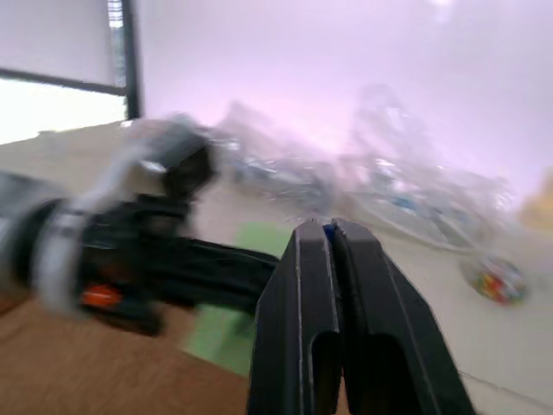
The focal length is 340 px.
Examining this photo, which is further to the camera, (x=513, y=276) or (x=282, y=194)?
(x=282, y=194)

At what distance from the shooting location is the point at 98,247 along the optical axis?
140 mm

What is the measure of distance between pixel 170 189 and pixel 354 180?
362 mm

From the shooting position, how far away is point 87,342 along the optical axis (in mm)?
252

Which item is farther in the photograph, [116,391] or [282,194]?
[282,194]

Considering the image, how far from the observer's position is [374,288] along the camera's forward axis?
0.064 meters

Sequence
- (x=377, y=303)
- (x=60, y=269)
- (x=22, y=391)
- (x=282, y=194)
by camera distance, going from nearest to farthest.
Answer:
(x=377, y=303) < (x=60, y=269) < (x=22, y=391) < (x=282, y=194)

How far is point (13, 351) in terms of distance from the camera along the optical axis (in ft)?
0.784

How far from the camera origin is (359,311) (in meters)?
0.061

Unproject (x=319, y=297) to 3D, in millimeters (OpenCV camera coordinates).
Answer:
(9, 17, 63)

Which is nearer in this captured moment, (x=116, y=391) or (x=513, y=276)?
(x=116, y=391)

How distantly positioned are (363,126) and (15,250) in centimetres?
49.0

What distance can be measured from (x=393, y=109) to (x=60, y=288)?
0.500 meters

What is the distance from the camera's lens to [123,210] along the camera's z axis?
0.155 m

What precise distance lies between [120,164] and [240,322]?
0.319 ft

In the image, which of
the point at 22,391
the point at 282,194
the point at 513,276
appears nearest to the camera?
the point at 22,391

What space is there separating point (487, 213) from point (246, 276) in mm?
449

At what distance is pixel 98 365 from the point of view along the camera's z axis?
0.780 ft

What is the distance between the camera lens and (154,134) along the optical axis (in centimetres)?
17.8

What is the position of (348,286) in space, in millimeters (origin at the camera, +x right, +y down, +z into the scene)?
(15, 15, 66)

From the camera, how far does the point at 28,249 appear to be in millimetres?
146

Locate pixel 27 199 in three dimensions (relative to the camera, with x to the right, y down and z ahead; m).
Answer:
(-0.112, -0.004, 0.154)

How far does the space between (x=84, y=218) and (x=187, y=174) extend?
5.6 centimetres
